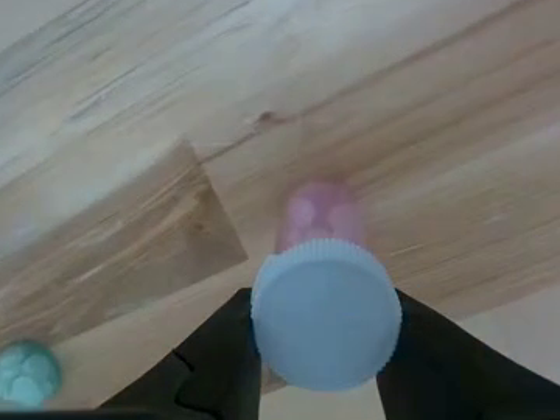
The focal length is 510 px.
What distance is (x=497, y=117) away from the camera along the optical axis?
5.48 inches

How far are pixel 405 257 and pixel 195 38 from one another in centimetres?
8.7

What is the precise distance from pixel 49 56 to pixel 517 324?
160 millimetres

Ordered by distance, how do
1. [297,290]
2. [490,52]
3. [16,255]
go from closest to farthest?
[297,290] → [490,52] → [16,255]

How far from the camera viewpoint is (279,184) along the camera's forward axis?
148mm

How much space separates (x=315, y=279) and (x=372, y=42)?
80mm

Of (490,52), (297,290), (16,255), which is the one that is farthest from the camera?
(16,255)

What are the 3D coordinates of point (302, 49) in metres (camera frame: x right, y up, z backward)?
(0.006, 0.044, -0.140)

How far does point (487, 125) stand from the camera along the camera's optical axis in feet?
0.459

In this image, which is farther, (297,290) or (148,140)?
(148,140)

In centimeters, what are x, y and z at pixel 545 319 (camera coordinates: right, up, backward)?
(7.9, -3.3, -15.0)

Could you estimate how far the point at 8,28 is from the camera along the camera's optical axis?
14.6cm

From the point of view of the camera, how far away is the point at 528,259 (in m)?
0.146

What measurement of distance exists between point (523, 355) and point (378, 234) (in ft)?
0.191

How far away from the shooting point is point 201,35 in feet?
0.465

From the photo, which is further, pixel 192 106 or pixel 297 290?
pixel 192 106

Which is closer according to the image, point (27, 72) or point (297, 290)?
point (297, 290)

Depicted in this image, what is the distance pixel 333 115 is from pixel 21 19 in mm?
95

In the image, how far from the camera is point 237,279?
15.6cm

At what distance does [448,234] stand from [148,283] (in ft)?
0.305

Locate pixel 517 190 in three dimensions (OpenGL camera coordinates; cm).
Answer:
(6.7, 0.5, -14.3)

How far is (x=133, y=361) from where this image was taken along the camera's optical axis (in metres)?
0.165

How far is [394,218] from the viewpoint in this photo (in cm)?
14.8
